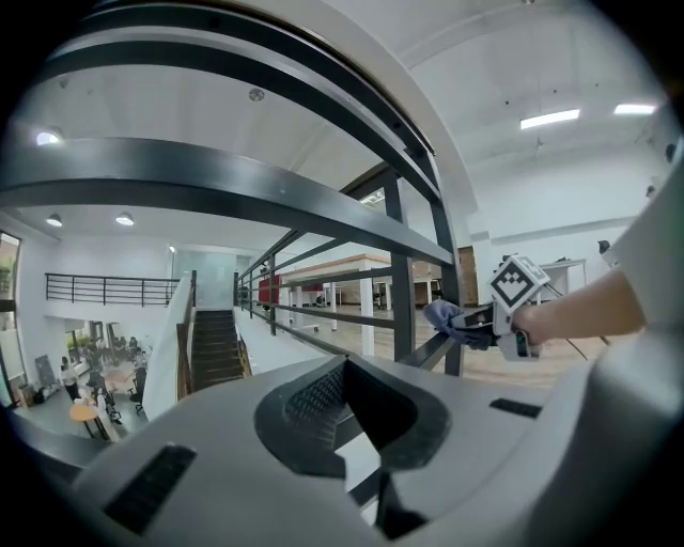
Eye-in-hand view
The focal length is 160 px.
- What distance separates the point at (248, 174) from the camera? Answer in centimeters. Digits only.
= 20
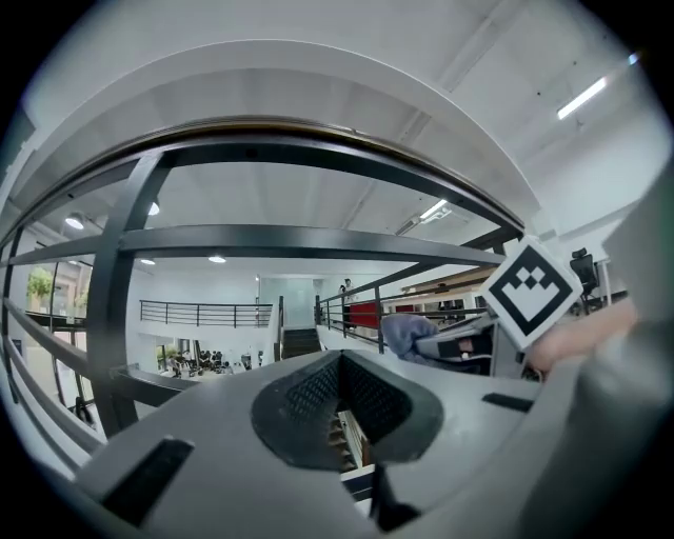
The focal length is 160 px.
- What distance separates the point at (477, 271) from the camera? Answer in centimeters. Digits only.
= 381
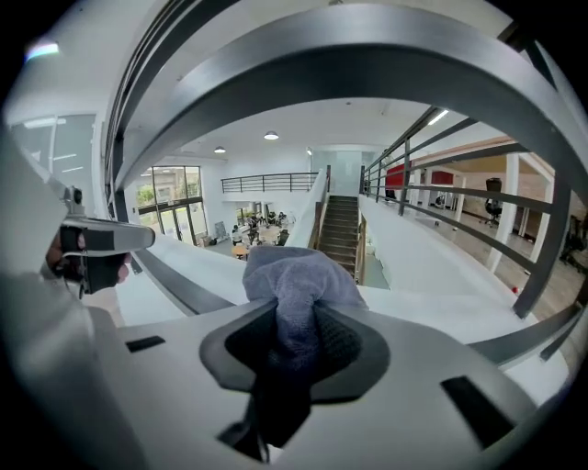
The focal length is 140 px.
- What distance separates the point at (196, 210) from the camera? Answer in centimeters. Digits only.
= 681
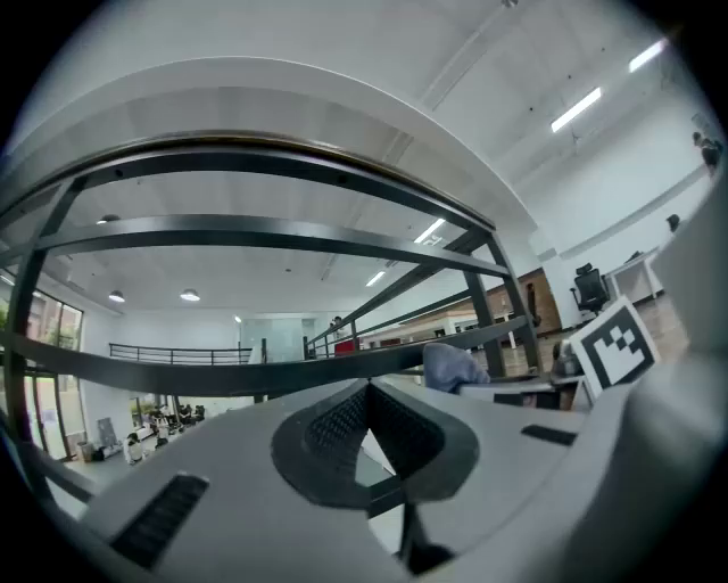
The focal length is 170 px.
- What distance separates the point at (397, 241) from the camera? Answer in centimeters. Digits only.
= 31
